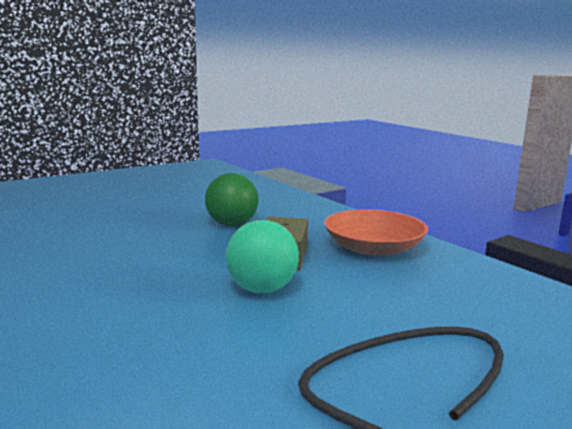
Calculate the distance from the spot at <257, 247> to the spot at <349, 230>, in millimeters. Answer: 176
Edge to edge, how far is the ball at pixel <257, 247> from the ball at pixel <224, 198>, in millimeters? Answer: 110
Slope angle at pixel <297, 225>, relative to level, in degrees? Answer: 0
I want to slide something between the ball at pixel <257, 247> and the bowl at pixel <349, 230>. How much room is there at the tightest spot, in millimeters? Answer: 67
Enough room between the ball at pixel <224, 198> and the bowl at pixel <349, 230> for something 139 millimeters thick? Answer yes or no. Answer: no
